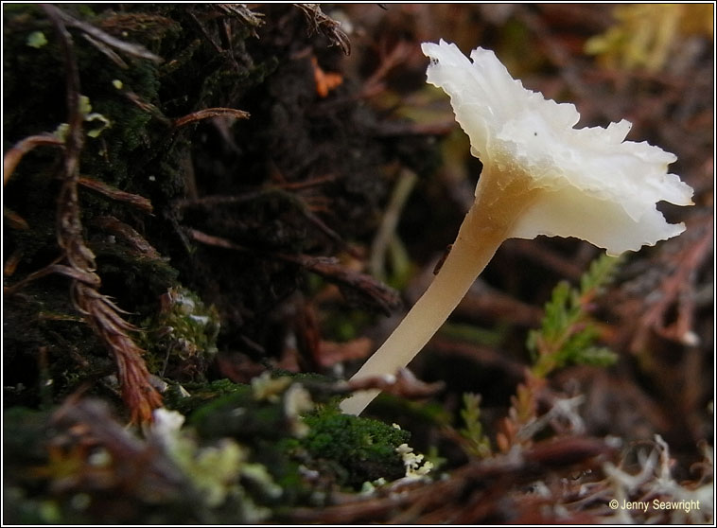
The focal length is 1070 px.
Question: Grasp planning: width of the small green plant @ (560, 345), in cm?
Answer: 0.6 cm

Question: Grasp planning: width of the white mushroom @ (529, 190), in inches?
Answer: 0.5 in

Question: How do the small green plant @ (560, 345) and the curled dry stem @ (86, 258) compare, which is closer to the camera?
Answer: the curled dry stem

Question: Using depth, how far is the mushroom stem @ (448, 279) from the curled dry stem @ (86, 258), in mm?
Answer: 19 mm

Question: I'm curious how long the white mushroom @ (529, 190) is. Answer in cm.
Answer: 2.0 cm

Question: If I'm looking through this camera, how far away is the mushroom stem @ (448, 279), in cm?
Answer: 5.6 cm

